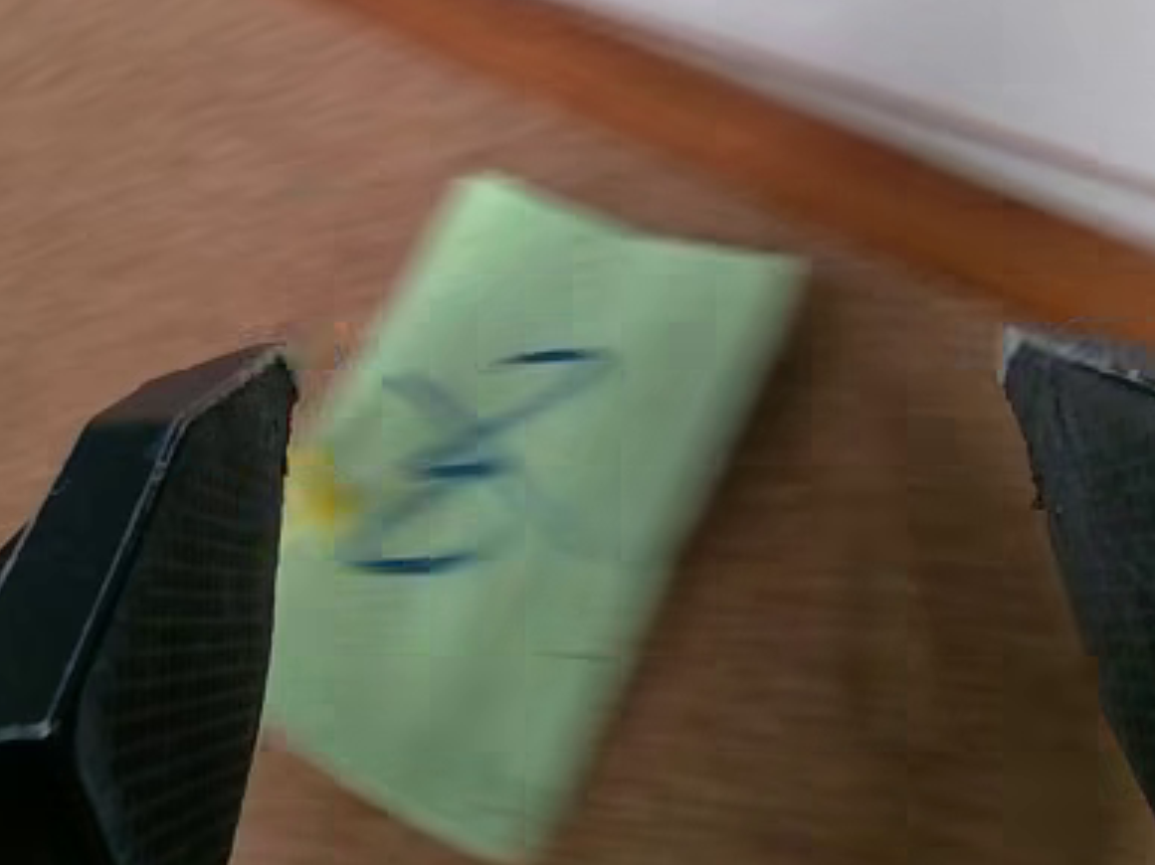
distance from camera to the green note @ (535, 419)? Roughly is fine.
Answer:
Maybe 146mm.
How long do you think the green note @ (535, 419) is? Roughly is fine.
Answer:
Somewhere around 78mm.
